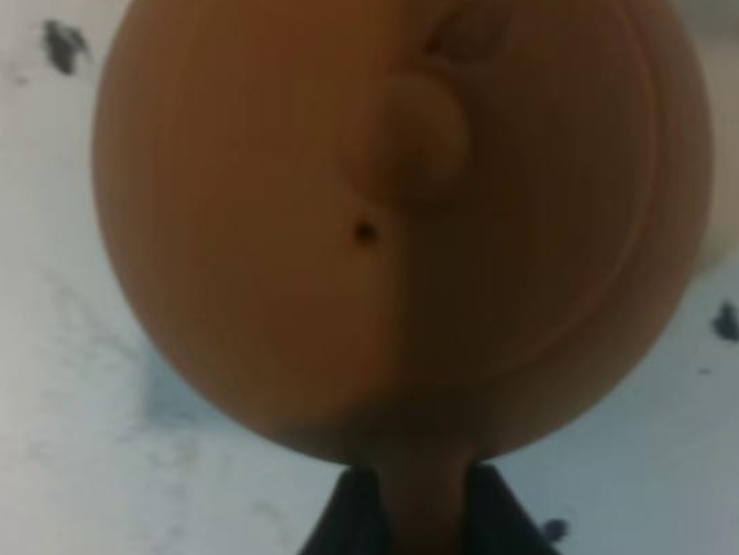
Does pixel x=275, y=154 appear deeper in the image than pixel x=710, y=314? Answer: nope
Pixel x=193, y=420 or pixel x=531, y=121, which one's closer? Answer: Pixel x=531, y=121 is the nearer one.
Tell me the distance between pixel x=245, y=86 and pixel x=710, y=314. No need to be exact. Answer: Close to 14 cm.
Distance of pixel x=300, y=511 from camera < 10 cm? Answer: nope
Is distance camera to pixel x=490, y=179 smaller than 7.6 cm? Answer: nope
